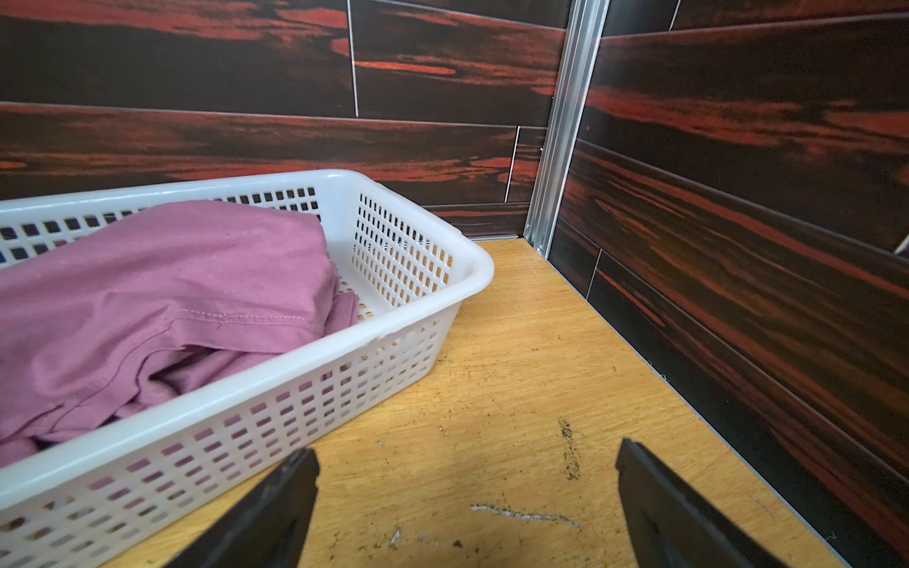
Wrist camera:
* **Cam-frame end effector up/down to face the white basket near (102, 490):** down
* **the white basket lateral displacement relative to the gripper (inches; use signs: + is right):** -6
